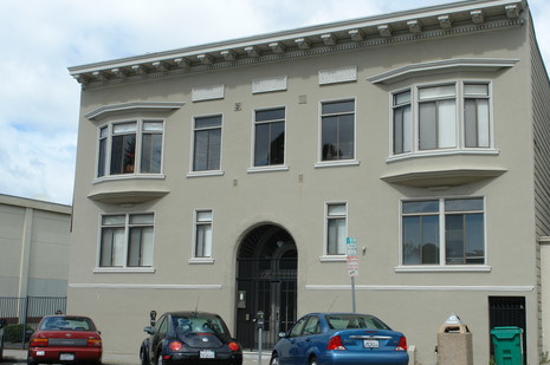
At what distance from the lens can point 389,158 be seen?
19641 millimetres

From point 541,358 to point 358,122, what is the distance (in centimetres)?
807

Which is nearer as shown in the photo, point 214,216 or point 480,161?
point 480,161

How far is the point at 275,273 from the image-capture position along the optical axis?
2177 centimetres

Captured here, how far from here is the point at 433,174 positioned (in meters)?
18.6

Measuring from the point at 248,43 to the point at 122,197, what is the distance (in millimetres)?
6601

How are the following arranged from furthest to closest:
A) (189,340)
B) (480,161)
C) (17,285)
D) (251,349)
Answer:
(17,285) > (251,349) > (480,161) > (189,340)

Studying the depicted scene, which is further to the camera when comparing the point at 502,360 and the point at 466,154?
the point at 466,154

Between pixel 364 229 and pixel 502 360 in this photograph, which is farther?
pixel 364 229

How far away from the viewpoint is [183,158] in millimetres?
23108

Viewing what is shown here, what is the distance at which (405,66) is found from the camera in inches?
770

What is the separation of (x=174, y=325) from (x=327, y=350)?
12.0 ft

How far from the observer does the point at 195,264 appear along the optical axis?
877 inches

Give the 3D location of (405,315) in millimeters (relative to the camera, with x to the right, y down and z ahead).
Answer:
(3499, 3594, 18855)

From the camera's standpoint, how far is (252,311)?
21.9m

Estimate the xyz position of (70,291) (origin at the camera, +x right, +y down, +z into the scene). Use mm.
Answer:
(-7019, 3738, 24467)

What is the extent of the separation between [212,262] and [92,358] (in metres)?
6.55

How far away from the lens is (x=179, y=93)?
23645 mm

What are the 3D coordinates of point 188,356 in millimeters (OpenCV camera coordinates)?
(-1730, 3483, 14157)

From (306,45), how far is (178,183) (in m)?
6.05

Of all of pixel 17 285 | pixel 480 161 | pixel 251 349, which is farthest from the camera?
pixel 17 285

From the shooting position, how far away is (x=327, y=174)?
68.1ft

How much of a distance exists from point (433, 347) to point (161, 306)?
347 inches
